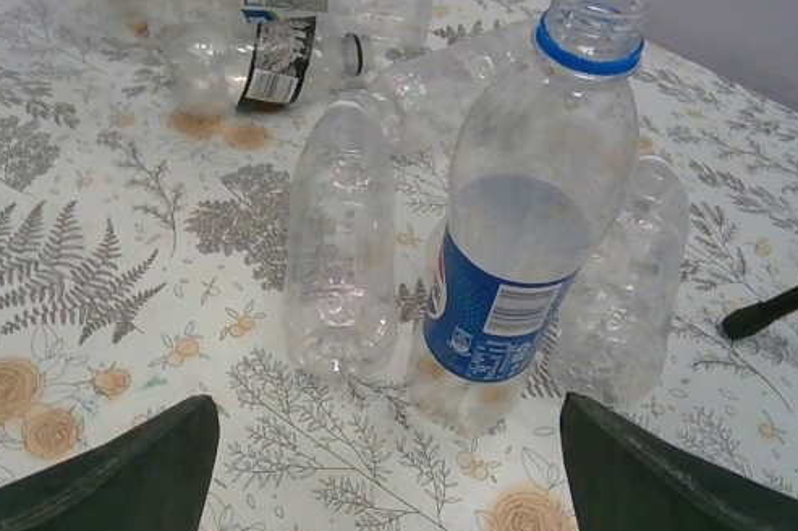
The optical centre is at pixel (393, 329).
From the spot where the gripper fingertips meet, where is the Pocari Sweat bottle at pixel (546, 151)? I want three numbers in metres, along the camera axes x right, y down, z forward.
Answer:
(0.048, -0.074, 0.047)
